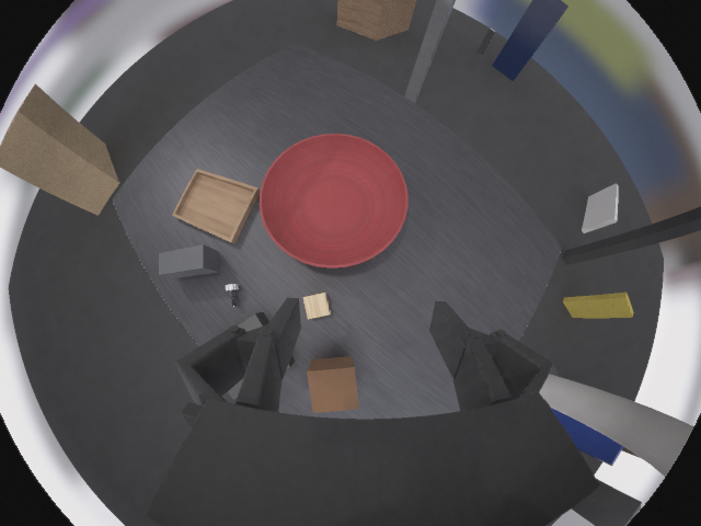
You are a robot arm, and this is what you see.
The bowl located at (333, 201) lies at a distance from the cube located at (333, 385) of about 23.6 centimetres.
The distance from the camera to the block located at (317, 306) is 27.6 centimetres.
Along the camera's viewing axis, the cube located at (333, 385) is 23.8 centimetres out.
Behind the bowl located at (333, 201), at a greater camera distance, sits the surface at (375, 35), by 119.4 centimetres.
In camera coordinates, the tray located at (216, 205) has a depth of 31.3 centimetres.
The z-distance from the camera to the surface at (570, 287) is 129.6 centimetres.
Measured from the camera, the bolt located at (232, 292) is 28.6 centimetres away.
